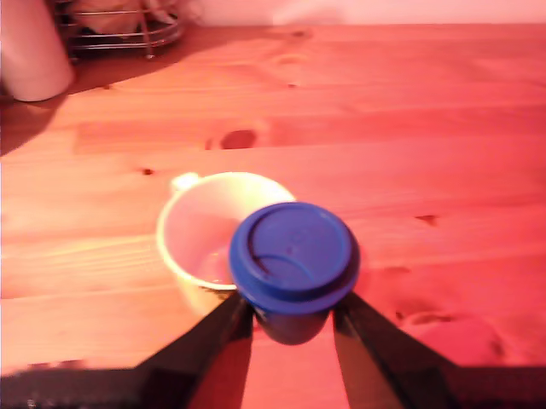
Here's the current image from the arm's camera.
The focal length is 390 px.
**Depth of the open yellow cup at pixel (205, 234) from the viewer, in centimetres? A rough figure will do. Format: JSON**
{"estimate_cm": 27}

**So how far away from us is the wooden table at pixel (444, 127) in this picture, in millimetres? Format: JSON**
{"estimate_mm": 403}

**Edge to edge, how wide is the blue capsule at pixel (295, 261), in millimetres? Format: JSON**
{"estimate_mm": 31}

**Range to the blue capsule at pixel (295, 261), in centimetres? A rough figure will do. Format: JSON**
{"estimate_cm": 9}

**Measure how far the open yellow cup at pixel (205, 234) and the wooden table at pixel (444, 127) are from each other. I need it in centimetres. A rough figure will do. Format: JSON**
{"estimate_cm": 28}

